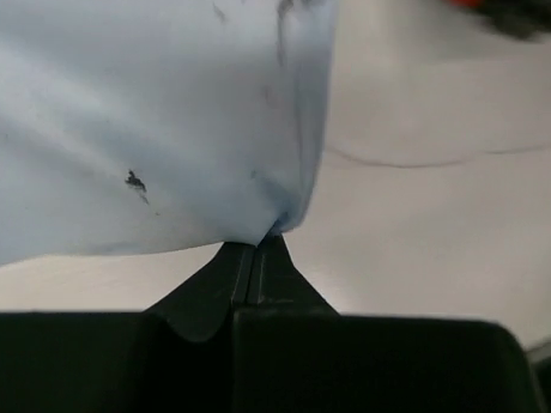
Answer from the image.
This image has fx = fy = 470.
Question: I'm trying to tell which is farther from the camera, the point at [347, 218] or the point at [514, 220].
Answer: The point at [514, 220].

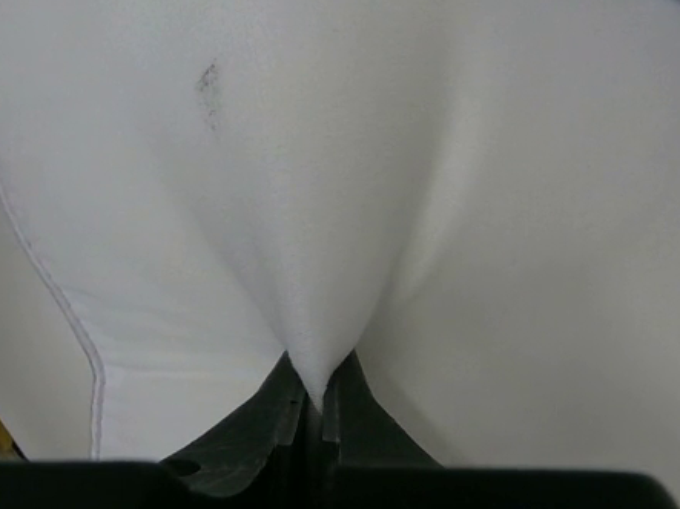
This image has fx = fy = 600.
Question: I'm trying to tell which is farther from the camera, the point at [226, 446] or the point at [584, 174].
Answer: The point at [584, 174].

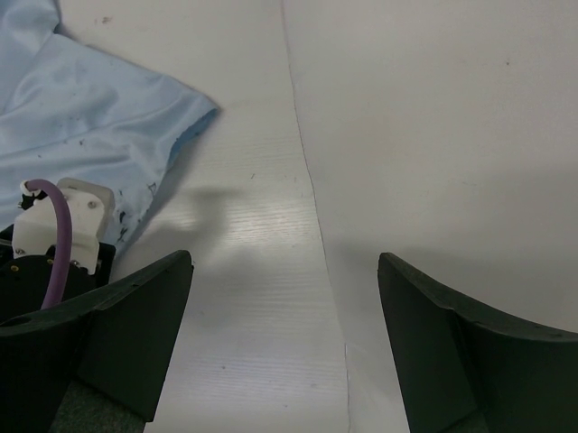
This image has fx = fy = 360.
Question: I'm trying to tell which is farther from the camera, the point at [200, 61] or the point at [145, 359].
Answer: The point at [200, 61].

